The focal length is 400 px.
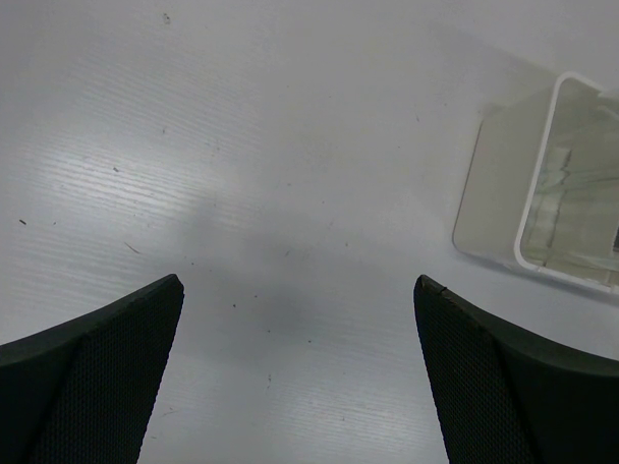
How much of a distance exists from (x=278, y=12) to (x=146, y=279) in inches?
8.96

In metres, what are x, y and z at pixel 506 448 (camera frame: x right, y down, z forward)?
(0.038, 0.041, 0.075)

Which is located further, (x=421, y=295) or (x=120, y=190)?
(x=120, y=190)

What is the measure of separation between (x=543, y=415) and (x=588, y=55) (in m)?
0.461

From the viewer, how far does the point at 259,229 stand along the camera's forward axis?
313mm

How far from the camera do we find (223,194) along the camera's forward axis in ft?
1.001

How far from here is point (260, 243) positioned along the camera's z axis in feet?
1.029

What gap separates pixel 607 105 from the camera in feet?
0.983

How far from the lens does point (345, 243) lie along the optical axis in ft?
1.092

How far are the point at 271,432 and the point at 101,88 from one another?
291mm

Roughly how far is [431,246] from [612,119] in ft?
0.568

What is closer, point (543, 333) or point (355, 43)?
point (355, 43)

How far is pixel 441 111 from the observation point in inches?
13.89

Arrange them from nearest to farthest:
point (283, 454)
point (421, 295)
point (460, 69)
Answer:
1. point (421, 295)
2. point (283, 454)
3. point (460, 69)

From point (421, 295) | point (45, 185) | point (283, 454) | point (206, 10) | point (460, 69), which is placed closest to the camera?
point (421, 295)

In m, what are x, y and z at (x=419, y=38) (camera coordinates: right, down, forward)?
(0.096, -0.168, 0.345)

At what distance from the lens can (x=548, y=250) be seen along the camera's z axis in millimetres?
377

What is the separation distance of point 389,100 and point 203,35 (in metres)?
0.157

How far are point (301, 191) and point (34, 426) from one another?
0.861 ft

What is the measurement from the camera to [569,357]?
0.074m

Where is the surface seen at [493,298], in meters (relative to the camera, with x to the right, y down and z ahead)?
(0.174, 0.063, 0.375)

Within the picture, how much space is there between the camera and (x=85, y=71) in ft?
0.907

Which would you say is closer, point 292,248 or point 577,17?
point 292,248
